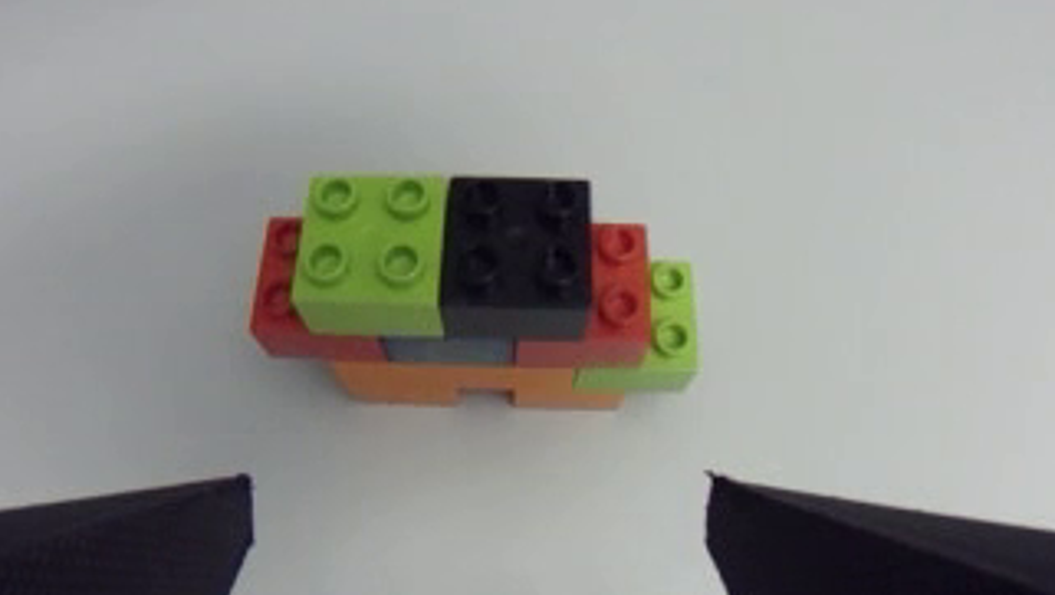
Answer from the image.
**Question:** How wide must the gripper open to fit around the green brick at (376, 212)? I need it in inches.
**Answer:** 1.2 inches

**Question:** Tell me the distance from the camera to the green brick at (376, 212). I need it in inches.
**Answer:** 6.4 inches

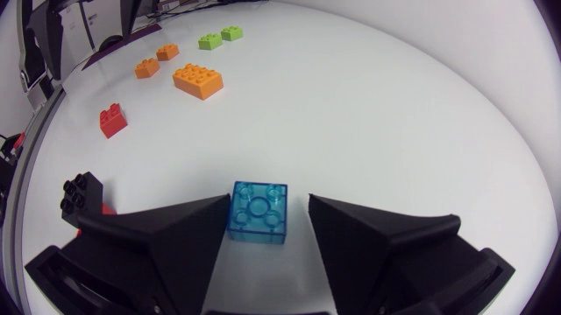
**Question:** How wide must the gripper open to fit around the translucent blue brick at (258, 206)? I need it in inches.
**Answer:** 1.2 inches

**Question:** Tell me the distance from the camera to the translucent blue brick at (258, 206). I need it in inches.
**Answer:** 4.2 inches

